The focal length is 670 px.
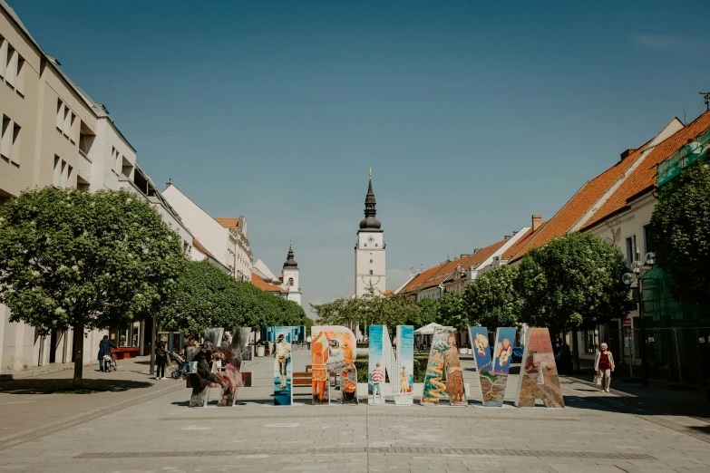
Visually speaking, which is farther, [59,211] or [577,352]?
[577,352]

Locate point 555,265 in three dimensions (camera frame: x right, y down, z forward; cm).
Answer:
(935, 133, 3119)

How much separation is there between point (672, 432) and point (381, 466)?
24.5 ft

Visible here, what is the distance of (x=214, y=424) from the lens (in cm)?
1521

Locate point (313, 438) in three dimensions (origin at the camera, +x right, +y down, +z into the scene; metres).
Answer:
(-0.82, 3.96, 13.10)

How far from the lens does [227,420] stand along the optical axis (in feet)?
52.1

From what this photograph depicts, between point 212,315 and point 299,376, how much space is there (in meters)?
22.3

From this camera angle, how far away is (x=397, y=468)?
10094 millimetres

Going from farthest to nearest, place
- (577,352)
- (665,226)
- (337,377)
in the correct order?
(577,352) → (337,377) → (665,226)

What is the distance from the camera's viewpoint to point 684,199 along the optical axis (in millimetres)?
17609

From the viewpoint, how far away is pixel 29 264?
68.8 ft

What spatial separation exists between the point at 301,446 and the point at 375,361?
703 cm

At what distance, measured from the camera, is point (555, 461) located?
1089 cm

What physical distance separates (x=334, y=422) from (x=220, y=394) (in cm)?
496

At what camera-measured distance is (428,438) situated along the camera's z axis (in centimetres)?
1319

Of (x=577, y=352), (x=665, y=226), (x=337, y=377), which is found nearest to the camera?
(x=665, y=226)

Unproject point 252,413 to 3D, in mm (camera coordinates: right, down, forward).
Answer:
(-2648, 4581, 17266)

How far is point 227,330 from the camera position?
4709 cm

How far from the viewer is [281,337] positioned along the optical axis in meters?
19.2

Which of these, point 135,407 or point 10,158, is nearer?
point 135,407

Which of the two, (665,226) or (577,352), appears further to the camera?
(577,352)

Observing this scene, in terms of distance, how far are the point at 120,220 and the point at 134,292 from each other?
237cm

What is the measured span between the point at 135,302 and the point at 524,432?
514 inches
